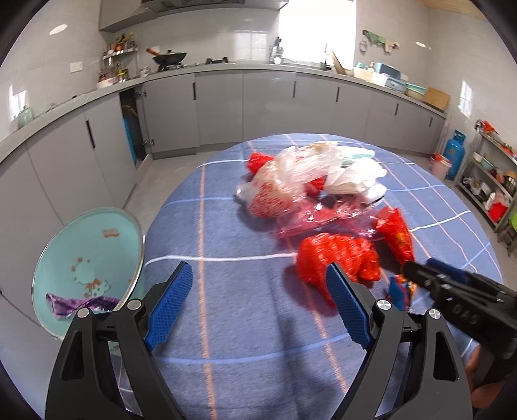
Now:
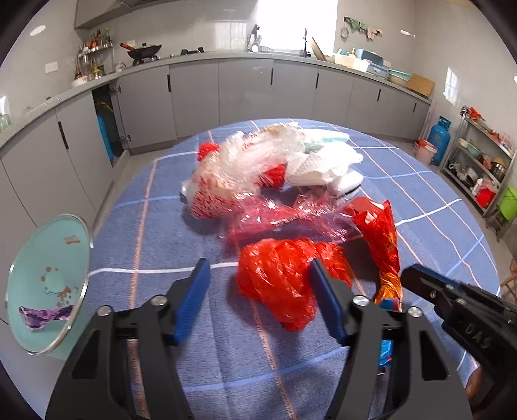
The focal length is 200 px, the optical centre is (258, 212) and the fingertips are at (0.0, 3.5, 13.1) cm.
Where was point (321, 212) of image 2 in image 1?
[356, 214]
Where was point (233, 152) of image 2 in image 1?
[288, 163]
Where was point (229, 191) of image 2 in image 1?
[287, 195]
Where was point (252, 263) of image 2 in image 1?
[314, 250]
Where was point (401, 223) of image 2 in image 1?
[417, 229]
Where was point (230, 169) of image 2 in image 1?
[286, 177]
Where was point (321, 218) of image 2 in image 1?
[356, 219]
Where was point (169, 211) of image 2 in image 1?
[225, 210]
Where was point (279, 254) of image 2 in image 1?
[336, 244]
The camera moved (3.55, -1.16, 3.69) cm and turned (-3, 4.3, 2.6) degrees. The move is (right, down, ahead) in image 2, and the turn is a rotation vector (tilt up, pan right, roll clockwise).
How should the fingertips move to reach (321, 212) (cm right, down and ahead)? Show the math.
Same point in image 1: (356, 214)
Lens distortion: too large to triangulate
Depth by eye: about 17.4 cm
Right of the camera: about 5.7 cm
Down from the camera: about 0.0 cm
Offset = (right, down, depth) - fingertips = (5.7, 0.0, 17.4) - (0.0, 3.5, 13.1) = (5.7, -3.5, 4.3) cm
Between the fingers? no
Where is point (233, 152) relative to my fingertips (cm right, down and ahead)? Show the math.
Same point in image 1: (288, 163)
Lens distortion: small
With the camera's turn undone = (288, 163) rotated by (3, -4.3, -2.6) degrees = (271, 151)
Disparity in x = 271 - 233 = 38 px
Pixels from centre = 271 - 258 = 13 px
Depth = (focal length * move right - pixels from centre * move ahead) / disparity = (200 * 3.55 - 13 * 3.69) / 38 = (710 - 47.97) / 38 = 662.03 / 38 = 17.4 cm
Right of the camera: about -2.3 cm
Down from the camera: about -5.5 cm
Offset = (right, down, depth) - fingertips = (-2.3, -5.5, 17.4) - (0.0, 3.5, 13.1) = (-2.3, -9.0, 4.3) cm
Between the fingers? no
